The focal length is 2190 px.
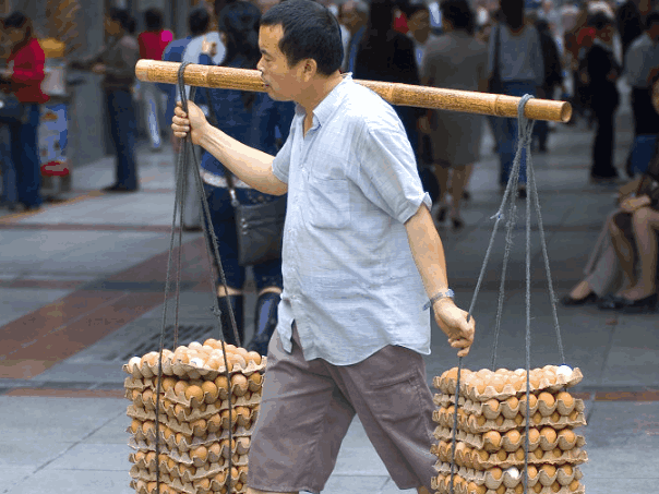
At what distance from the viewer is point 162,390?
21.4 ft

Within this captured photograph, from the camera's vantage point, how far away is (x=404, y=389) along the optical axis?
5.95 m

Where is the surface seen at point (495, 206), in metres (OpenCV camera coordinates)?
(1.74, -0.42, 22.90)

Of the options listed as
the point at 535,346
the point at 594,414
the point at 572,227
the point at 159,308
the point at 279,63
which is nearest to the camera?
the point at 279,63

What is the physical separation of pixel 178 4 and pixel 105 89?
50.3 feet

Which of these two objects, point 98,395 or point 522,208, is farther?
point 522,208

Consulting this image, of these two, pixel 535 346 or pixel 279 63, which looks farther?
pixel 535 346

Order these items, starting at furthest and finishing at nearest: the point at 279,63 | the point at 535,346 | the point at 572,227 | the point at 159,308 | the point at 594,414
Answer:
the point at 572,227
the point at 159,308
the point at 535,346
the point at 594,414
the point at 279,63

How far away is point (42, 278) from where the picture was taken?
54.7ft

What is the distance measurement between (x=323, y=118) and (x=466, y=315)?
2.18 ft

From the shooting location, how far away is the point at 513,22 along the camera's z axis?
73.0ft

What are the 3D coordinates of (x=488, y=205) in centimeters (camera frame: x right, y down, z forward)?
(167, -44, 2297)

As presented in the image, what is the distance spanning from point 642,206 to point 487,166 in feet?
55.3

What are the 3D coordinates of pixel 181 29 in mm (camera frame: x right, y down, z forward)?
(-2776, -4076, 41030)

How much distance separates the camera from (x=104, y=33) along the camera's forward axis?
107 feet

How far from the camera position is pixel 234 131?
33.2ft

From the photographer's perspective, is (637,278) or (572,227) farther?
(572,227)

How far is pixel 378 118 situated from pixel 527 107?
0.40 m

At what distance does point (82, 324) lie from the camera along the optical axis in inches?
547

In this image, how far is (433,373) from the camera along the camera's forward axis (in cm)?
1127

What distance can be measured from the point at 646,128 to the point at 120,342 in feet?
41.0

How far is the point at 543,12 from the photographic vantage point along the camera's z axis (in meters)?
52.2

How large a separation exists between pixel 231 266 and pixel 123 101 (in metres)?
15.4
